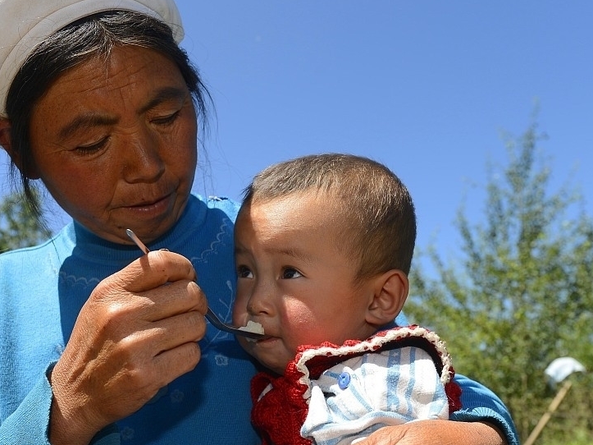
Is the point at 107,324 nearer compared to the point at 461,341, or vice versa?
the point at 107,324

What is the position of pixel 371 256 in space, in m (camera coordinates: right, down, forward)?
(0.18, 0.08, 1.63)

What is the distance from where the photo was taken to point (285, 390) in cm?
144

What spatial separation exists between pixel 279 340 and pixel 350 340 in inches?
6.7

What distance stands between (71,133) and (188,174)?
0.97ft

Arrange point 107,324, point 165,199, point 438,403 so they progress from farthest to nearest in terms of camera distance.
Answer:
point 165,199
point 438,403
point 107,324

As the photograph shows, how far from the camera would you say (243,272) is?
1.72 meters

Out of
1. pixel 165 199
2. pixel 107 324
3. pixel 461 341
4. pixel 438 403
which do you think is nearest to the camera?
pixel 107 324

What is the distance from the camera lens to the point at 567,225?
342 inches

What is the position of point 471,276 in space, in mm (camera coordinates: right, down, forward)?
(2284, 705, 8627)

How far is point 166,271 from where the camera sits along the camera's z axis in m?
1.15

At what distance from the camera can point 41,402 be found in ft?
3.78

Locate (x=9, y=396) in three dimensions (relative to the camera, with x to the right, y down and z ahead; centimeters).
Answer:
(-65, 39, 146)

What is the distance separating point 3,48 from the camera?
152 cm

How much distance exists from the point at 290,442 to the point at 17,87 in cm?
105

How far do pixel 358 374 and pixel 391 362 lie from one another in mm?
75

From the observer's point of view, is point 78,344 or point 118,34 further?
point 118,34

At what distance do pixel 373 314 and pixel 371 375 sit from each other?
302 mm

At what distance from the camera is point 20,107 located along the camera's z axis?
5.18ft

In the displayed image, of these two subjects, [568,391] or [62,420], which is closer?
[62,420]

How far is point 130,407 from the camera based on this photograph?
114cm

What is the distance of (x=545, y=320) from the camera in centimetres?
796

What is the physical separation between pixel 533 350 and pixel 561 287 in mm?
1027
